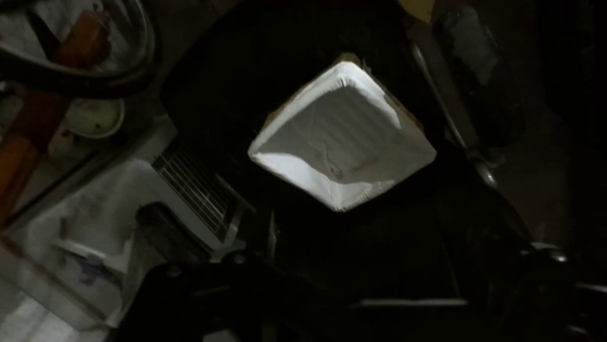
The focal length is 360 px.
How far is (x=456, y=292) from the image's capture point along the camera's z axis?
634 mm

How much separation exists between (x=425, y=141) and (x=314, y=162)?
0.860 feet

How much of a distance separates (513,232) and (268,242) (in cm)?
56.5

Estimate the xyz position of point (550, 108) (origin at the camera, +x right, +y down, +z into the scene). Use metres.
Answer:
(0.825, -0.209, 1.217)

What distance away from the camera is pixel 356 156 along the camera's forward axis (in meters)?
0.858

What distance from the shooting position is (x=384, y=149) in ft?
2.733

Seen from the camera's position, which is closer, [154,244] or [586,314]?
[586,314]

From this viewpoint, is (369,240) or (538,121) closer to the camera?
(369,240)

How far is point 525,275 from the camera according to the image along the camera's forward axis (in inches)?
4.01

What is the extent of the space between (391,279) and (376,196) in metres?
0.199

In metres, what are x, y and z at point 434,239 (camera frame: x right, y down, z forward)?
(0.258, 0.134, 0.715)

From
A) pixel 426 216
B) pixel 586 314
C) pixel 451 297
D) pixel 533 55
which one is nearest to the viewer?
pixel 586 314

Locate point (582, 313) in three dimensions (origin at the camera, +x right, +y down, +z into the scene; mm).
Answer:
(87, 44, 112)

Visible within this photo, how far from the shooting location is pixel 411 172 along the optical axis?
30.08 inches

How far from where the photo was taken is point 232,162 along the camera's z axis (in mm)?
856

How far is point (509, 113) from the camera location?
0.557m

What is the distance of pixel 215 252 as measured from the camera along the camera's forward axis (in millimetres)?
847

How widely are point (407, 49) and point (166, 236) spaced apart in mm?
601

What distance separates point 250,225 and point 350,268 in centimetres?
43.1

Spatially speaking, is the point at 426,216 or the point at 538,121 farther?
the point at 538,121

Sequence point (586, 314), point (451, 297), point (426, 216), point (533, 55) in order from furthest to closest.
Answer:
point (533, 55)
point (426, 216)
point (451, 297)
point (586, 314)

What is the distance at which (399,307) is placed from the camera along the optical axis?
0.311ft
